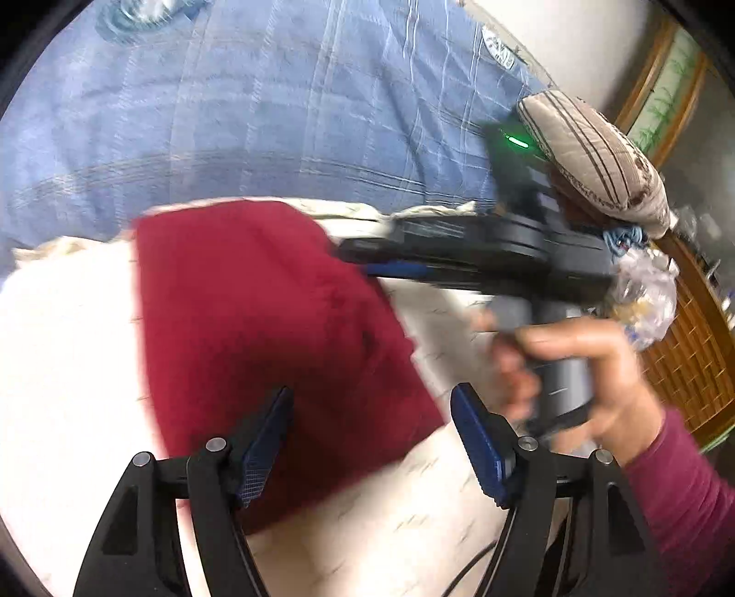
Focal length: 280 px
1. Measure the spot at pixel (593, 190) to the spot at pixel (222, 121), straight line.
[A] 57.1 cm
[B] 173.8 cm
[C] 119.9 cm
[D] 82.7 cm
[A] 57.1 cm
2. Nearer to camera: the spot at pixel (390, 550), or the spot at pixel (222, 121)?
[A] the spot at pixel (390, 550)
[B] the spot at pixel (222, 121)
[A] the spot at pixel (390, 550)
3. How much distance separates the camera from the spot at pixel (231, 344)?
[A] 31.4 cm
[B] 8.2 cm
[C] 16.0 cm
[C] 16.0 cm
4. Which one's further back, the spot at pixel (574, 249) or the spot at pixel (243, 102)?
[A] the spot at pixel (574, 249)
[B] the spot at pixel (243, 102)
[B] the spot at pixel (243, 102)
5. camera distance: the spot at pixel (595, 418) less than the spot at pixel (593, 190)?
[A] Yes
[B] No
[A] Yes
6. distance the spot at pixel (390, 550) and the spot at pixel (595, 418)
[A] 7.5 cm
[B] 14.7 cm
[B] 14.7 cm
